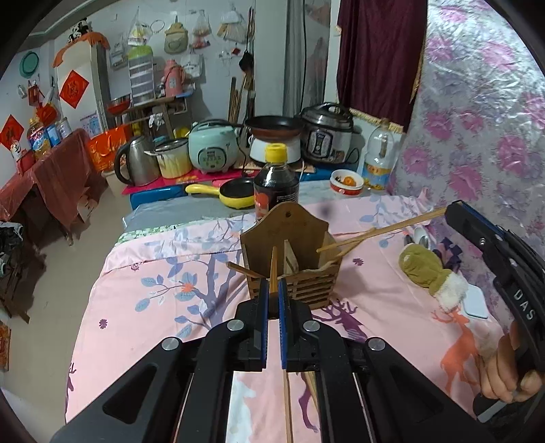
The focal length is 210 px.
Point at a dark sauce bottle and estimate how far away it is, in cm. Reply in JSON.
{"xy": [275, 183], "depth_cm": 31.2}
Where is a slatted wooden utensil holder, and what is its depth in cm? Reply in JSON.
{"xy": [288, 228], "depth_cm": 31.9}
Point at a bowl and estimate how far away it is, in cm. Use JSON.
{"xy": [341, 174], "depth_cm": 70.7}
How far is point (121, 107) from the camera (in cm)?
123.4
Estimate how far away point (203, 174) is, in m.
0.846
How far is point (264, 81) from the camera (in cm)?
170.5
